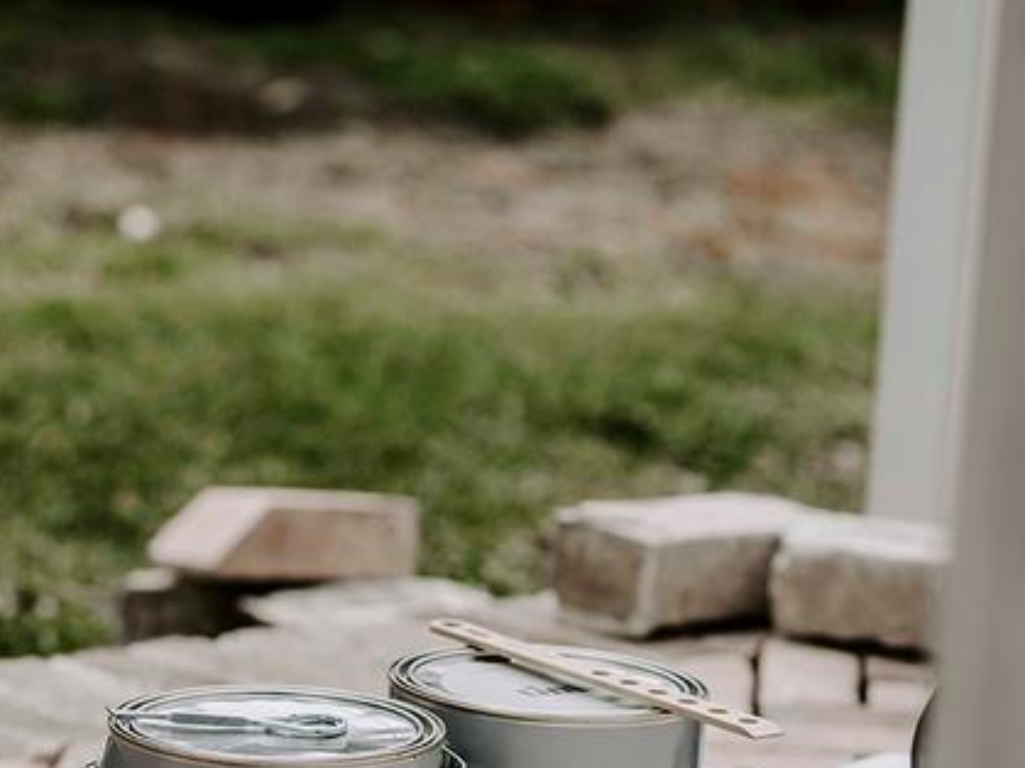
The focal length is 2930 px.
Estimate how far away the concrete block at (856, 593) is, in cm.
530.1
